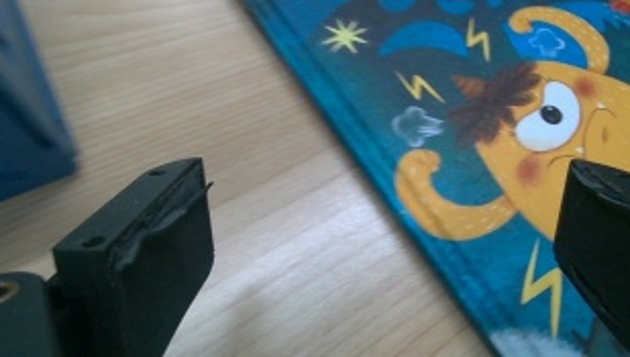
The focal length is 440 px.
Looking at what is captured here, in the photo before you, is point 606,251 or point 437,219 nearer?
point 606,251

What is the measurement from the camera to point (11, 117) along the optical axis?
12.4 centimetres

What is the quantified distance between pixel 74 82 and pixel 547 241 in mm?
174

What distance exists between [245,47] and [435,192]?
95 millimetres

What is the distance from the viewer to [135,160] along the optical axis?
15.5cm

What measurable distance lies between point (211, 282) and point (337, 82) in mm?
82

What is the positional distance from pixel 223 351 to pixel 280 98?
0.090 m

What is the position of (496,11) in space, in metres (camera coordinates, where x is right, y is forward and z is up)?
(0.077, 0.182, 0.071)

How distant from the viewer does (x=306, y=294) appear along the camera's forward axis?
133 mm

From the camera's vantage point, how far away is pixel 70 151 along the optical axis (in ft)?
0.482

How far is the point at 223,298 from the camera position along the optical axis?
5.23 inches

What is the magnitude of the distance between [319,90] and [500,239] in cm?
8.1

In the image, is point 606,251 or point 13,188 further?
point 13,188

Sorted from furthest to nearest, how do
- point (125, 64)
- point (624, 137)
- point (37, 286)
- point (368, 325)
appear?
point (125, 64)
point (624, 137)
point (368, 325)
point (37, 286)

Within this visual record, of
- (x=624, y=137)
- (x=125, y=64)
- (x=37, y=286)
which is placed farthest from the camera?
(x=125, y=64)

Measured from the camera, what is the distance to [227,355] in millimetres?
125

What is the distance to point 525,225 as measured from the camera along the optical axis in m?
0.137

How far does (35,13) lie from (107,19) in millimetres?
27

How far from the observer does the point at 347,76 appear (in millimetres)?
165

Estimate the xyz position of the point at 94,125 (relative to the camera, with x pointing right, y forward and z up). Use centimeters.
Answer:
(-7.6, 16.1, 1.8)

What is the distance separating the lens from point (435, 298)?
0.132 metres

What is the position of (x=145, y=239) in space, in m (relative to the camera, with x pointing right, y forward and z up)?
(-0.027, 0.073, -0.010)

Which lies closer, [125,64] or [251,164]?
[251,164]
